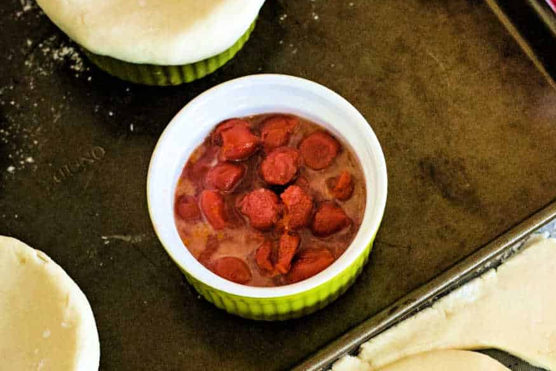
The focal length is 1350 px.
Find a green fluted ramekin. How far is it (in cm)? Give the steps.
Position in the image: (262, 104)
Opposite edges: (252, 74), (284, 317)
Size in pixels = √((284 - 252)² + (317 - 74)²) = 245 px
Physical size ≈ 10.1 cm
Distance from the camera = focal length × physical size / size in pixels = 1350 × 10.1 / 245 = 55.7 cm
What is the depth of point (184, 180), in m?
0.565
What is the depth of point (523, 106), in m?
0.608
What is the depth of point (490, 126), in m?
0.605
